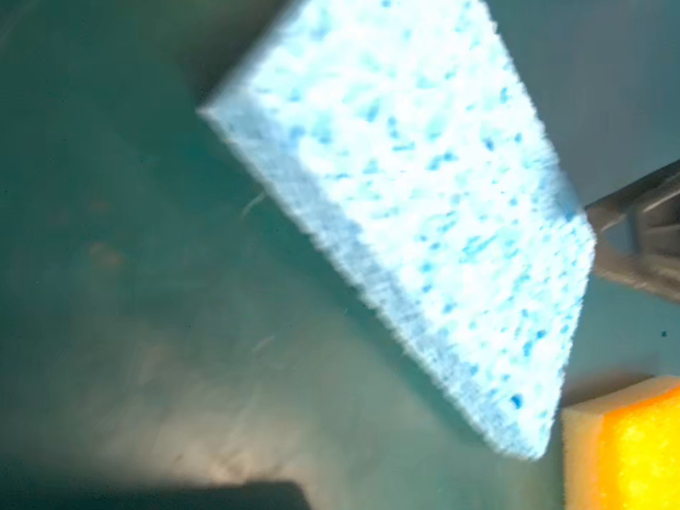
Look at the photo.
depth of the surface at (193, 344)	8.2 centimeters
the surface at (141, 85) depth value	7.9 centimeters
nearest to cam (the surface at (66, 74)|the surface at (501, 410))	the surface at (66, 74)
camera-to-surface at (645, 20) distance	25.4 centimeters
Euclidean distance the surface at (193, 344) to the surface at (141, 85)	4.1 centimeters
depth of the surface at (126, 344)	7.5 centimeters
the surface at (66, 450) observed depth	6.8 centimeters
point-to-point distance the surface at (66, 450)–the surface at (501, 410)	9.3 centimeters
